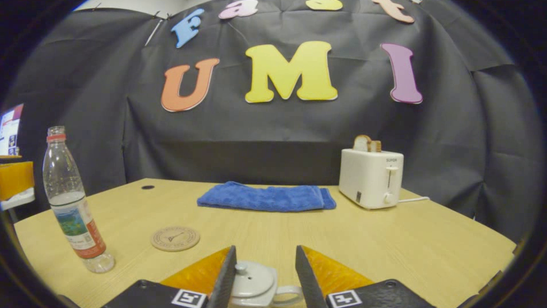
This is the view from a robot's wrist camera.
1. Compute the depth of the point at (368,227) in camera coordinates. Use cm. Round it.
34
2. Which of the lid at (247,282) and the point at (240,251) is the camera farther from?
point at (240,251)
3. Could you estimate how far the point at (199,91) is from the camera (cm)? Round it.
77
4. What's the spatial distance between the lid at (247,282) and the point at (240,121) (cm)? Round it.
68
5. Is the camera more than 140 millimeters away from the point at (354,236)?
Yes
